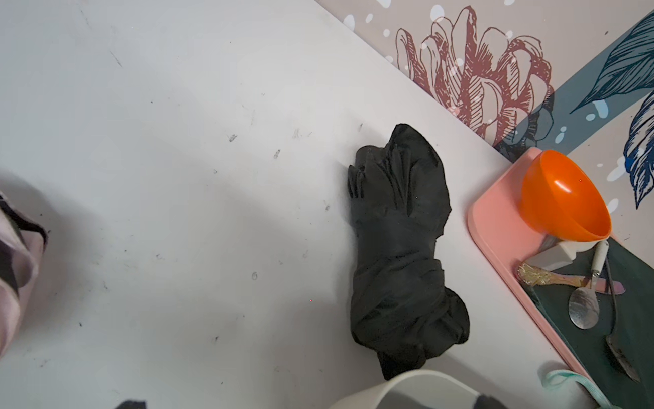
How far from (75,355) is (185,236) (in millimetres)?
87

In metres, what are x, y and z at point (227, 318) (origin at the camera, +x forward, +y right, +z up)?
(0.213, -0.065, -0.069)

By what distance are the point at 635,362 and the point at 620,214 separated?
0.25m

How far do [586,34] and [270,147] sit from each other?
42.2 cm

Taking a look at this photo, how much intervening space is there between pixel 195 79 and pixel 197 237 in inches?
5.66

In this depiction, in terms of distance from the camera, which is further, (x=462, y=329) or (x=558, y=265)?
(x=558, y=265)

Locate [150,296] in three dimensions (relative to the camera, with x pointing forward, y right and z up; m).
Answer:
(0.198, -0.107, -0.053)

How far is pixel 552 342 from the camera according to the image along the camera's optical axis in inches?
13.81

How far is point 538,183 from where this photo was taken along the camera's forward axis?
0.40 metres

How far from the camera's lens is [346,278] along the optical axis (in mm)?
273

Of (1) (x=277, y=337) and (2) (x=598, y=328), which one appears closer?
(1) (x=277, y=337)

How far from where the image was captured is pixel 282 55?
0.37m

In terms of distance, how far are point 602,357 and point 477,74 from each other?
36.2 centimetres

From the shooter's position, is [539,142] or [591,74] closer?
[591,74]

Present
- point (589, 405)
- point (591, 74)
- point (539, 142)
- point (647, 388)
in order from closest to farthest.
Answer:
point (589, 405) < point (647, 388) < point (591, 74) < point (539, 142)

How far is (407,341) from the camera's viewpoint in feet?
0.68

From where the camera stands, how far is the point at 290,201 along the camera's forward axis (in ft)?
0.93

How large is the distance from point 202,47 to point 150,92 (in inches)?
3.11

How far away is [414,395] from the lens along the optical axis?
198 mm

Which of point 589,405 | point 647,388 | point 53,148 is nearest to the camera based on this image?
point 53,148

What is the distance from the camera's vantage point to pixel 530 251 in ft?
1.35

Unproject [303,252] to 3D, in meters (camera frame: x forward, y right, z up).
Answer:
(0.264, -0.020, -0.036)

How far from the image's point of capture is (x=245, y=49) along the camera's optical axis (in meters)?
0.35
